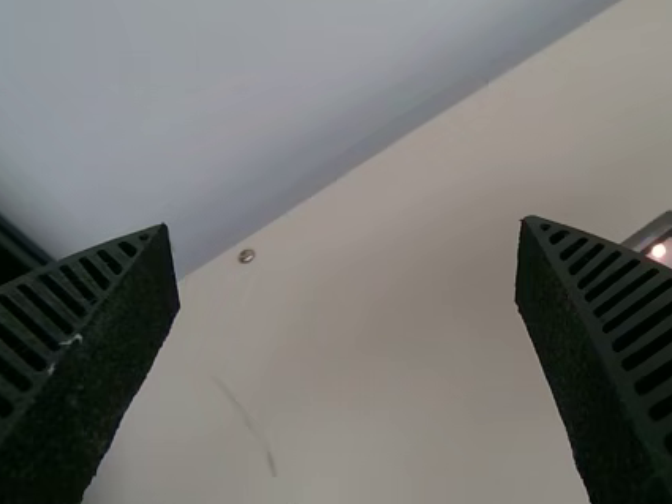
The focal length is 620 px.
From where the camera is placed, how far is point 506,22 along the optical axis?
0.489 metres

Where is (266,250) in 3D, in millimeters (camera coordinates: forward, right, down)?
(491, -53, -1)

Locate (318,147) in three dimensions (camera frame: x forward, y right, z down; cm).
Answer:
(49.4, -1.3, -8.3)

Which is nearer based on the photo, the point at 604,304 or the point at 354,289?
the point at 604,304

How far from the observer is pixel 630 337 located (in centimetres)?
9.1

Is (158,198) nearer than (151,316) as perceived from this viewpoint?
No

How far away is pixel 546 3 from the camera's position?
0.492 metres

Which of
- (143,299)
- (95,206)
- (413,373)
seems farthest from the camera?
(95,206)

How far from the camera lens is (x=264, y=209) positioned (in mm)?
507

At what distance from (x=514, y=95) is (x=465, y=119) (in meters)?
0.045

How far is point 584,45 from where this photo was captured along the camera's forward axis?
50.0 centimetres

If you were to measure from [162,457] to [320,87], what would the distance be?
281mm

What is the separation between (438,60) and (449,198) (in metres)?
0.119

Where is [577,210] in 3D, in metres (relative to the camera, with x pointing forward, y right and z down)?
(0.406, 0.164, -0.028)

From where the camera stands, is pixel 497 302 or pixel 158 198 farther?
pixel 158 198

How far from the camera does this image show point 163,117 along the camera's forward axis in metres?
0.438

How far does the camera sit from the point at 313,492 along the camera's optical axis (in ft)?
1.185

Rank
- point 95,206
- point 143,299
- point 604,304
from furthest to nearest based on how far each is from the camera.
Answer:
point 95,206 > point 143,299 > point 604,304

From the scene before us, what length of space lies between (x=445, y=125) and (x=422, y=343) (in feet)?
0.660

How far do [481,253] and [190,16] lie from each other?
0.814 ft

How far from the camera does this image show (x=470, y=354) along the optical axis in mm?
375

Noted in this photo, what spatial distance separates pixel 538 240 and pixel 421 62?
1.295 ft

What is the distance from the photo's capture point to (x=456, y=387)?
36.5 centimetres
